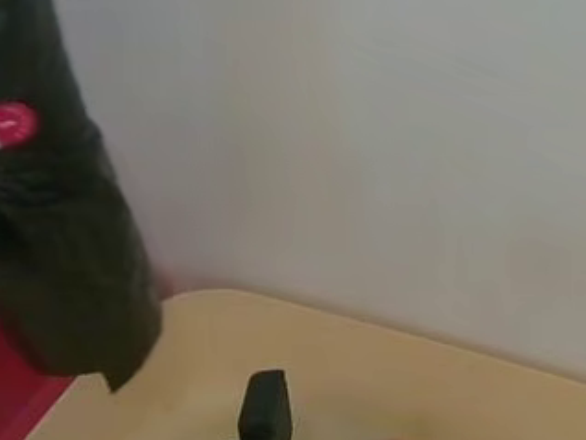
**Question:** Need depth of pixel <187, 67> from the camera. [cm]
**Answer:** 34.3 centimeters.

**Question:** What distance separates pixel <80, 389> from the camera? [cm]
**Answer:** 33.8 centimeters.

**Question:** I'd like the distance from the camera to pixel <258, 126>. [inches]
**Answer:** 13.6 inches.

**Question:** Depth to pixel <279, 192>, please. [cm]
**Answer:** 36.5 centimeters.

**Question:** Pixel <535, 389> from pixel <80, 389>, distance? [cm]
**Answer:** 21.2 centimeters.

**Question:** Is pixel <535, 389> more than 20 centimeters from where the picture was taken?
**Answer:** Yes.

